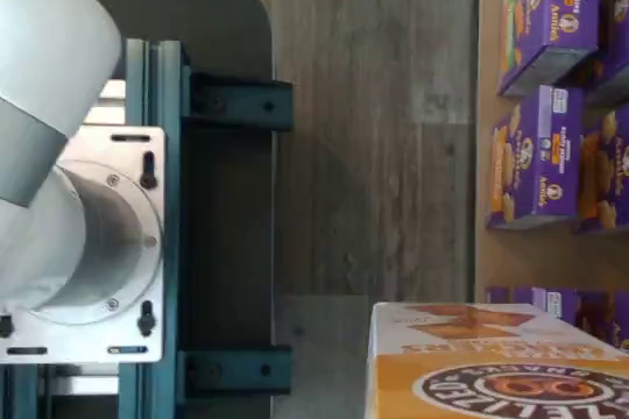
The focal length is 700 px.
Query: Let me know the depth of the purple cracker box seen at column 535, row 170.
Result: I'd estimate 29.4 inches.
